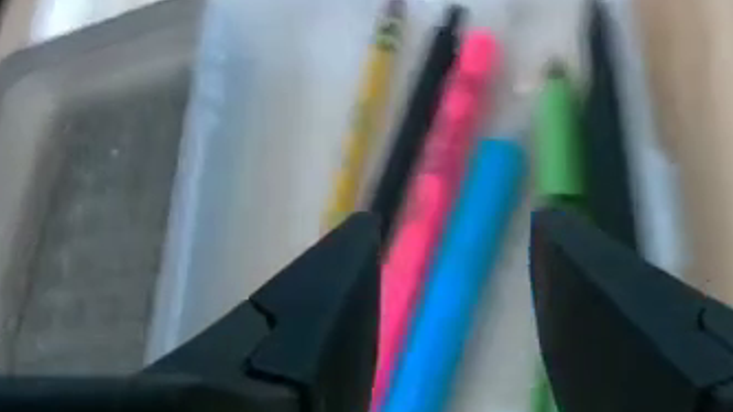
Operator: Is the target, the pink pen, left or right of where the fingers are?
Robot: right
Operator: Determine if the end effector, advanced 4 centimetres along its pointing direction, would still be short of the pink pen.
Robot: Yes
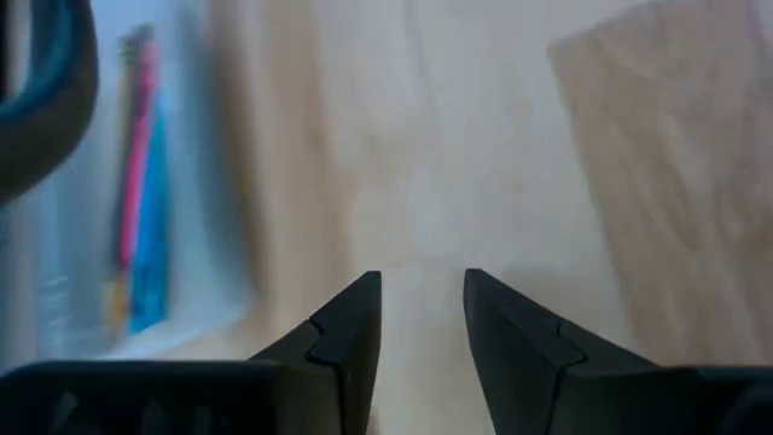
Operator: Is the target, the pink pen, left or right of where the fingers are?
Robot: left
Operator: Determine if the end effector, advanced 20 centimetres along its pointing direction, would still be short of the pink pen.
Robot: No
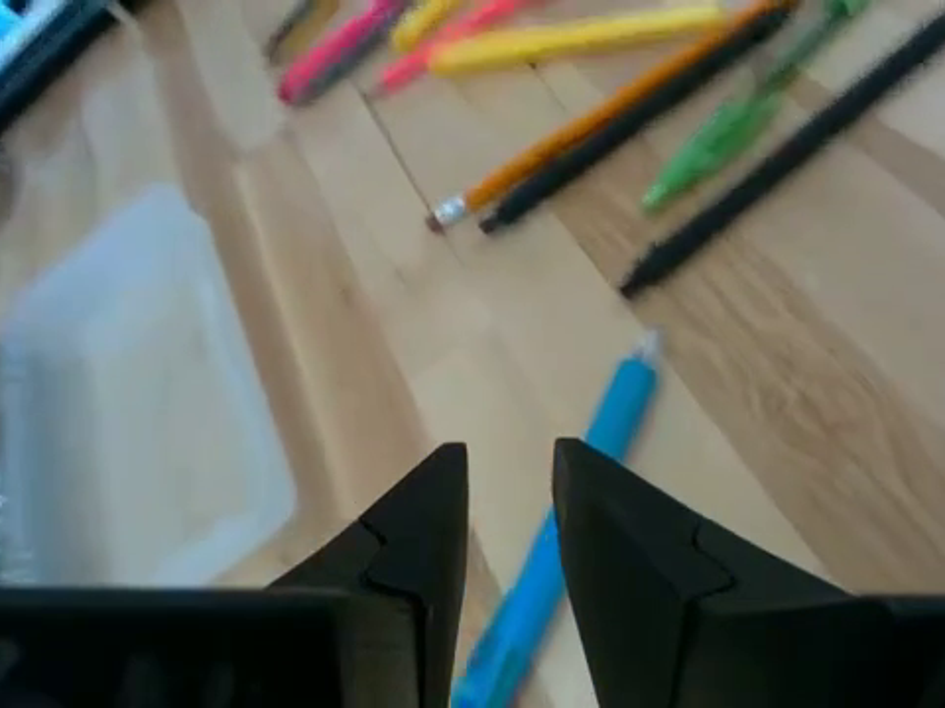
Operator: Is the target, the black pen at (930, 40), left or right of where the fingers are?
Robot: right
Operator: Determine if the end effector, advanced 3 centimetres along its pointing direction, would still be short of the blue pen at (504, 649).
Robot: Yes
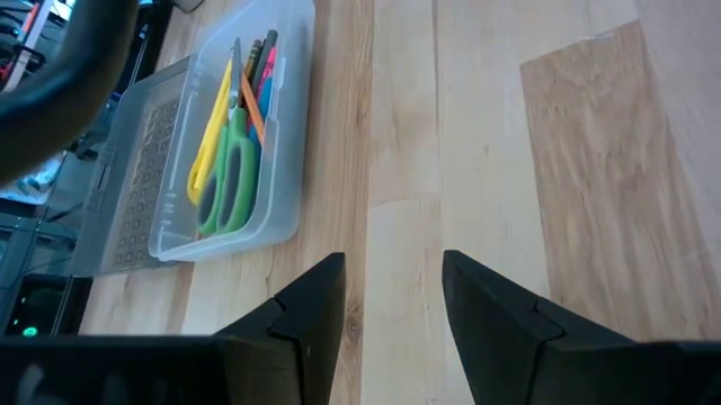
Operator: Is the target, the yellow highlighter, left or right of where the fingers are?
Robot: left
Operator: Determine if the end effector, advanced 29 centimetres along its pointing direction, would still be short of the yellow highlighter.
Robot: No
